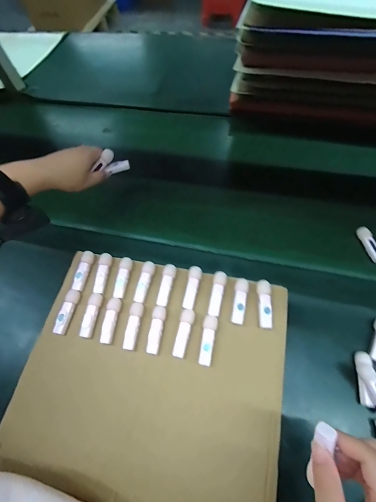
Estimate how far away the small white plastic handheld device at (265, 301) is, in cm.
38.1
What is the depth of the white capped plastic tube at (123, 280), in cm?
42.0
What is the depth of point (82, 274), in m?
0.421
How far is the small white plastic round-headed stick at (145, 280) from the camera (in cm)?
41.2
